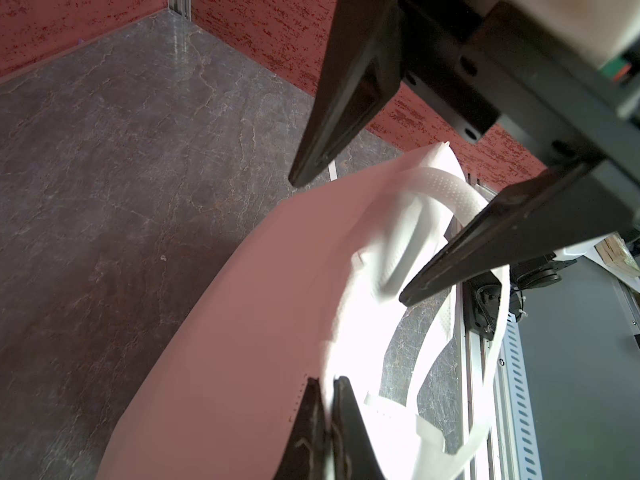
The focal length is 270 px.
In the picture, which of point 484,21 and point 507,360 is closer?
point 484,21

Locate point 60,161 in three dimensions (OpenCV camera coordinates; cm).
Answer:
(-31.1, -8.9, 33.2)

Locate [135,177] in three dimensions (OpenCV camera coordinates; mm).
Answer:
(-239, -75, 356)

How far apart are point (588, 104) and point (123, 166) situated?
0.44m

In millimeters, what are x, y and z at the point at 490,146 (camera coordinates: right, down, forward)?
(408, -210, 630)

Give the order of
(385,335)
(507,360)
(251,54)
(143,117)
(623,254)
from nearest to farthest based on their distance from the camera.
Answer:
(385,335), (143,117), (507,360), (251,54), (623,254)

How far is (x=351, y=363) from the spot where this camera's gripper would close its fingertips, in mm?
12

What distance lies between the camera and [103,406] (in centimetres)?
24.4

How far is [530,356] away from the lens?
1.503 feet

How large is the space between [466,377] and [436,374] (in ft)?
0.18

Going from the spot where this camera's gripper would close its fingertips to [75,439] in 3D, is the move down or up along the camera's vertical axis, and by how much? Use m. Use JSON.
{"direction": "down", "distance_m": 0.104}

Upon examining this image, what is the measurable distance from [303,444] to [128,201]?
0.37 meters

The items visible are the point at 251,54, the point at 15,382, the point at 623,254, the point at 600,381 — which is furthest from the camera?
the point at 623,254

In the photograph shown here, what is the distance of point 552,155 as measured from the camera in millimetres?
91

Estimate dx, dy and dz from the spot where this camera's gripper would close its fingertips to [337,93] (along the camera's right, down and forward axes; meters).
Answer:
(0.004, -0.104, 0.010)

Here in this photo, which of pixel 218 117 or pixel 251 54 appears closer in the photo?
pixel 218 117

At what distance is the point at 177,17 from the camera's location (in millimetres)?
549

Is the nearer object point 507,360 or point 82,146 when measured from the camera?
point 82,146

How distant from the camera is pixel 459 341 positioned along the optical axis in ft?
1.38

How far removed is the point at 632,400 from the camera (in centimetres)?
50.2

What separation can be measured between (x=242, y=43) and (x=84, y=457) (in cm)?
72.1

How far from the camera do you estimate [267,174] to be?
442 millimetres

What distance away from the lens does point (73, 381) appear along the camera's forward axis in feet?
0.80

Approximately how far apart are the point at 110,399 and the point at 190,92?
429mm

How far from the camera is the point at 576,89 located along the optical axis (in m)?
0.07

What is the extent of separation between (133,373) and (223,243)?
0.519 ft

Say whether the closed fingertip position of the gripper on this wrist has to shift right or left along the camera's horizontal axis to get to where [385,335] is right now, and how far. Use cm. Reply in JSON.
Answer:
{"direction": "right", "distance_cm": 2.7}
